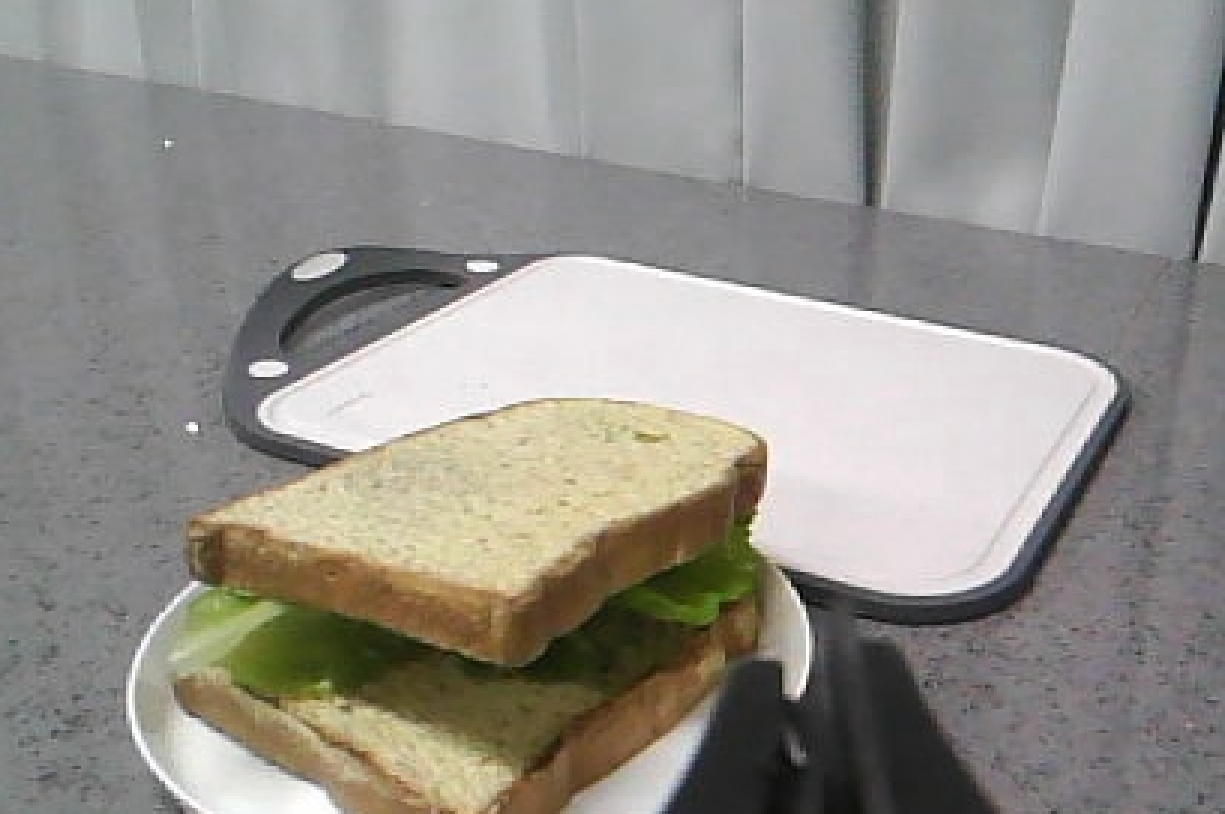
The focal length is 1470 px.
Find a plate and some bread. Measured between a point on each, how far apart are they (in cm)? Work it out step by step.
Plate: pixel (256, 809), depth ≈ 37.1 cm
Bread: pixel (477, 534), depth ≈ 37.5 cm
Difference in the image plane ≈ 8.7 cm
Depth difference = 37.5 − 37.1 = 0.4 cm
Straight-line distance = √(difference in the image plane² + depth difference²) = √(8.7² + 0.4²) = 8.7 cm
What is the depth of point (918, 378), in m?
0.634
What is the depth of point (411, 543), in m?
0.370
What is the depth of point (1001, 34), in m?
0.834
